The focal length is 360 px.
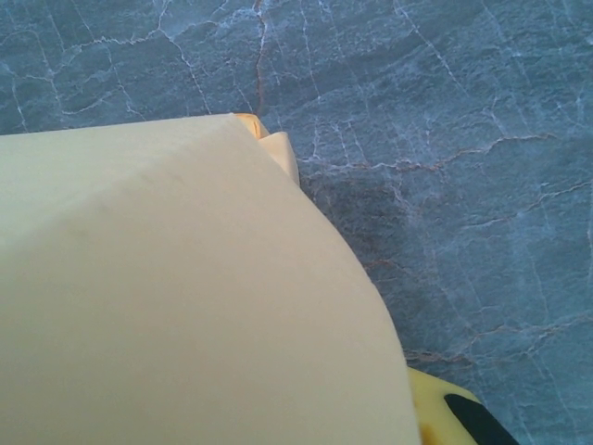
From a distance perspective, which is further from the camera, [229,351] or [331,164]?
[331,164]

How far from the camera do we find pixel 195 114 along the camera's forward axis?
0.364 ft

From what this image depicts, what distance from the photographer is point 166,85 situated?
11.2 centimetres

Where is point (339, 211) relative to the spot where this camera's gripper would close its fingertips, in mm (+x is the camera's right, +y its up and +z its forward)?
(11, 37, 11)

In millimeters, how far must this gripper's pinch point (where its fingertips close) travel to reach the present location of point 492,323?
53

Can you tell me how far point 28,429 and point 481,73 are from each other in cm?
11.6

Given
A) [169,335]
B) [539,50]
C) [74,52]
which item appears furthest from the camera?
[74,52]

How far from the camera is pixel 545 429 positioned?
97 mm

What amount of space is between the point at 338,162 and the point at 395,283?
3.8 cm

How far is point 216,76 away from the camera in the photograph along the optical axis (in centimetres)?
11.0

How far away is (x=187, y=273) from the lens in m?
0.05

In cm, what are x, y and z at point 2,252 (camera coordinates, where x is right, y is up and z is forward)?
(-3.2, -0.4, 3.9)

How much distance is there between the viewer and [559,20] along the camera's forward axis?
3.78 inches

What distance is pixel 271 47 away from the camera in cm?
10.7

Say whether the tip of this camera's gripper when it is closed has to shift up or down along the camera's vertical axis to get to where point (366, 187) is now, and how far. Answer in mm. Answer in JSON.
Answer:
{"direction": "up", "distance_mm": 44}

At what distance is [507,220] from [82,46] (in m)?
0.14

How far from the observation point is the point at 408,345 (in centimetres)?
10.2

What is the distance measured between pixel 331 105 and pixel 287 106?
0.042 feet

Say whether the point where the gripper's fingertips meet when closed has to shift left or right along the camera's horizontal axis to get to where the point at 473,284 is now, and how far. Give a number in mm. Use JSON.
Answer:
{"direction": "right", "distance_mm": 48}

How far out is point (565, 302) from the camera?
0.10 metres

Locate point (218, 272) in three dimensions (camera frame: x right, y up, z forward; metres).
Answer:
(-0.013, -0.008, 0.058)

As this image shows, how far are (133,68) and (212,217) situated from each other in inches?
3.10

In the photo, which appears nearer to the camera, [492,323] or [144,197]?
[144,197]

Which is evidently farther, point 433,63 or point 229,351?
point 433,63

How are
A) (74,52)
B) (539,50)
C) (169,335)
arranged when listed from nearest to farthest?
(169,335)
(539,50)
(74,52)

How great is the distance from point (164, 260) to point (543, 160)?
0.323ft

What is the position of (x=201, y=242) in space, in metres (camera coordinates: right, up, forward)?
(-0.016, -0.004, 0.058)
